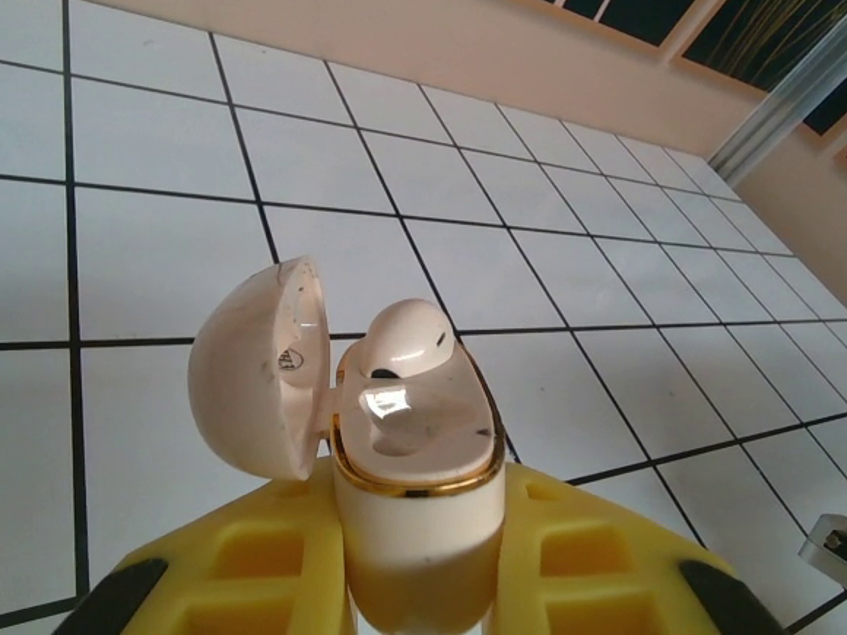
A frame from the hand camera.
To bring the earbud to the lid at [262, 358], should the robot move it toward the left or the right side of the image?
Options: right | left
left
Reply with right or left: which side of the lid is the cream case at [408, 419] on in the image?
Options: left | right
right
